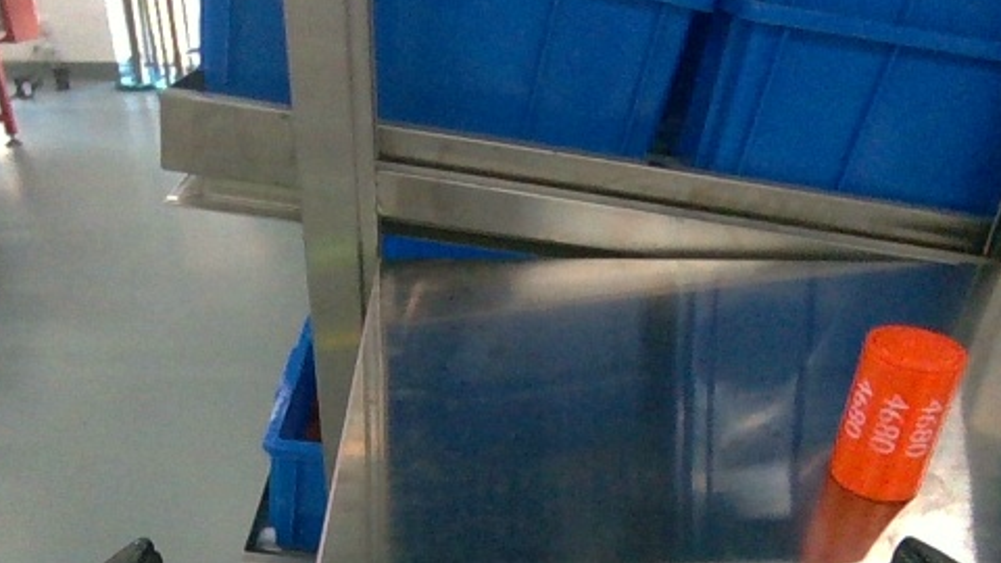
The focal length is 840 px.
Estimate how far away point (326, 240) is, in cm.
73.8
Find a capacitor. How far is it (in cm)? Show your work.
Pixel: (897, 413)
Opposite edges: (865, 499), (923, 327)
Size in pixels = √((923 - 865)² + (499 - 327)²) = 182 px
True size ≈ 9.6 cm
Distance = focal length × true size / size in pixels = 840 × 9.6 / 182 = 44.3 cm
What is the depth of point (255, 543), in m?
1.071
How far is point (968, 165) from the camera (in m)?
0.791
